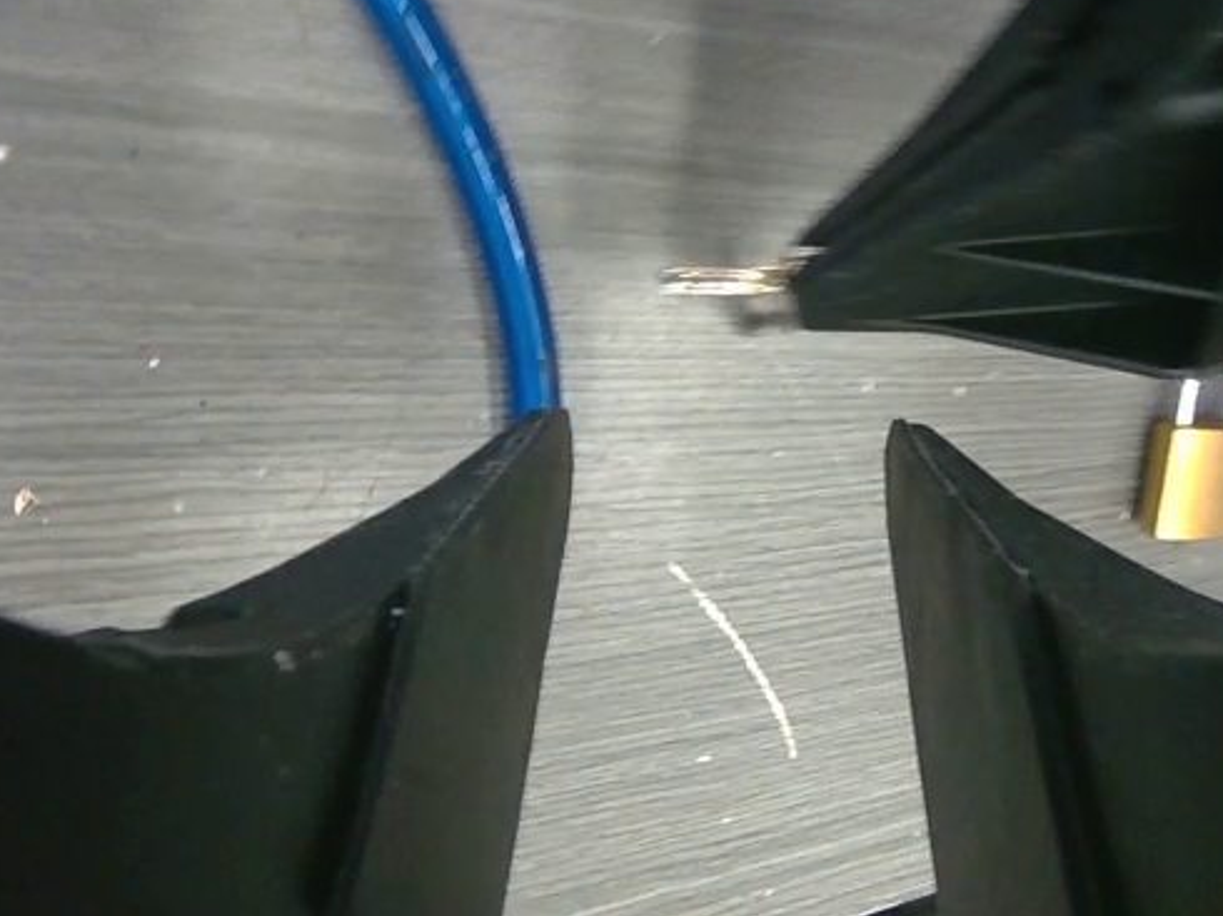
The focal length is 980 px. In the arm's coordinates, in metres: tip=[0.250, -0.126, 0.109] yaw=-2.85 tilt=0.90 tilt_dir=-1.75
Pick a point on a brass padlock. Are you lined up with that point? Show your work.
Brass padlock: at (1201, 458)
Going straight down, the gripper lands at: (543, 361)
Offset right in the image ≈ 0.226 m
Offset up in the image ≈ -0.047 m
Image right, in the arm's axes = (cos(yaw), sin(yaw)) = (cos(-2.85), sin(-2.85)) = (-0.958, -0.287)
Image up, in the arm's axes = (-sin(yaw), cos(yaw)) = (0.287, -0.958)
Move = offset right × image right + offset up × image up = 0.226 × (-0.958, -0.287) + (-0.047) × (0.287, -0.958) = (-0.230, -0.020) m
Target = tip + move = (0.250, -0.126) + (-0.230, -0.020) = (0.020, -0.146) m
Length of the move = √((-0.230)² + (-0.020)²) = 0.231 m
Lined up (within 0.02 m)? 0.231 ≥ 0.02, so no
